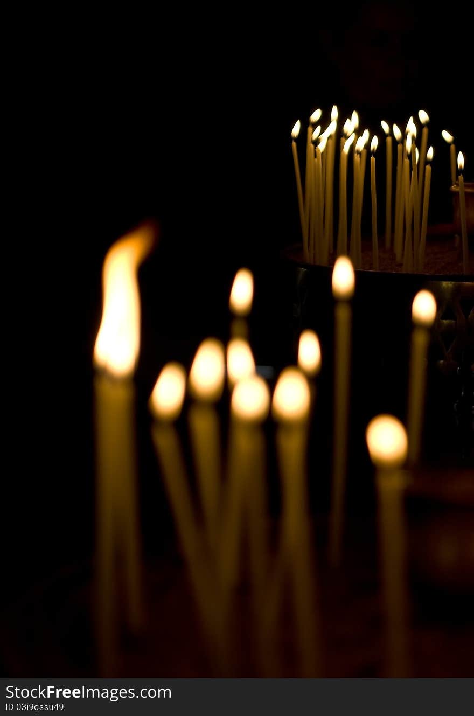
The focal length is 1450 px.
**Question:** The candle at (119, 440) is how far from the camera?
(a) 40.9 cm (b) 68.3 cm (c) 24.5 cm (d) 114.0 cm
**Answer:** (b) 68.3 cm

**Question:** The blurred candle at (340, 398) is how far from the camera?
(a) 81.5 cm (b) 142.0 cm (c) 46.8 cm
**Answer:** (a) 81.5 cm

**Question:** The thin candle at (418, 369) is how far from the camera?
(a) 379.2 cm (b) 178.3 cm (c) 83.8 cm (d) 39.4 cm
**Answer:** (c) 83.8 cm

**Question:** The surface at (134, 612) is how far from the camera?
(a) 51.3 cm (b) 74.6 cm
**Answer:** (b) 74.6 cm

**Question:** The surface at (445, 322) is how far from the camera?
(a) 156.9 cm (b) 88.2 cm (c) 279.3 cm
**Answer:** (b) 88.2 cm

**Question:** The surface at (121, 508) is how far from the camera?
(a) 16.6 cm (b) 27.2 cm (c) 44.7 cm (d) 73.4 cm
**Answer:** (d) 73.4 cm

